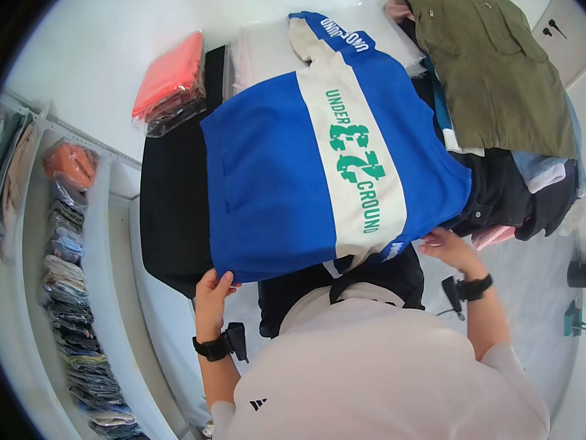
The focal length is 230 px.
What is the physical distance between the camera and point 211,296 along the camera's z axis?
34.8 cm

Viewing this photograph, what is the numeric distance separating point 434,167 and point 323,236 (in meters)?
0.23

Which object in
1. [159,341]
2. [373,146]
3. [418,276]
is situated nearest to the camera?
[373,146]

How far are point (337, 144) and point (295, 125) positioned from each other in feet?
0.28

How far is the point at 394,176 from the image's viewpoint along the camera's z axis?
337 mm

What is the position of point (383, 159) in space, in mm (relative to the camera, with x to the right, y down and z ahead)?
(150, -104, 349)

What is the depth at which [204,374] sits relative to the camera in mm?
304

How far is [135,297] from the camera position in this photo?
3.497 ft

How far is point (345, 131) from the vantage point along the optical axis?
0.37m

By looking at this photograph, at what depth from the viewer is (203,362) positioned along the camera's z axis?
0.31 m

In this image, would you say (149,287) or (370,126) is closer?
(370,126)

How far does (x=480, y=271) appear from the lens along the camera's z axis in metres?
0.28

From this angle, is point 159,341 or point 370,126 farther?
point 159,341

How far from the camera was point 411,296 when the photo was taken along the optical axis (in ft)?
1.43

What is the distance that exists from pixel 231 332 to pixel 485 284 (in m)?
0.45

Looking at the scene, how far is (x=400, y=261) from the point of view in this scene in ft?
1.60

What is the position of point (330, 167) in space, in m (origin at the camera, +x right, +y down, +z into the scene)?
(0.061, -0.088, 0.362)

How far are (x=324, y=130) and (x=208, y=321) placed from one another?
0.38 m

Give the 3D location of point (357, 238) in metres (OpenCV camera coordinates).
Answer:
(0.105, 0.031, 0.359)

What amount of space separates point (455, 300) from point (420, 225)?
0.17 meters

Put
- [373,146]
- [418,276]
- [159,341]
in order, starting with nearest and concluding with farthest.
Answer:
1. [373,146]
2. [418,276]
3. [159,341]

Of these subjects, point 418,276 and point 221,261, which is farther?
point 418,276

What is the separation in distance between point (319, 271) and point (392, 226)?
0.994 feet
